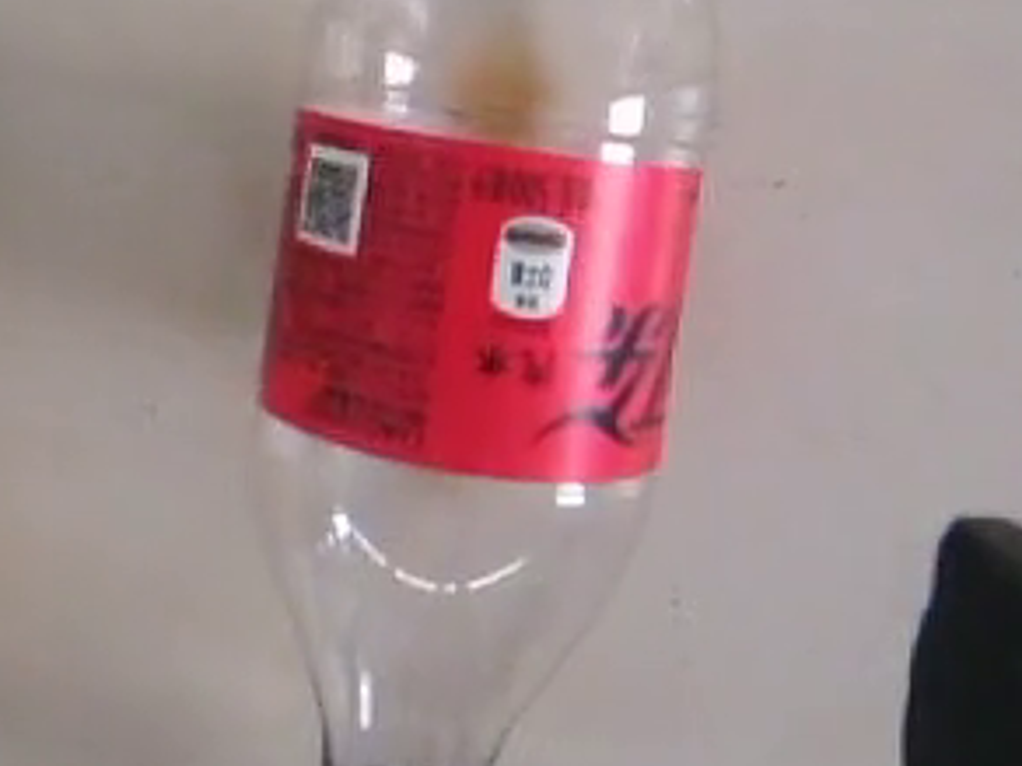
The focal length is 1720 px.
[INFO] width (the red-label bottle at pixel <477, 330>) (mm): 58
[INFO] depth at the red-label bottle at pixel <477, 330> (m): 0.232
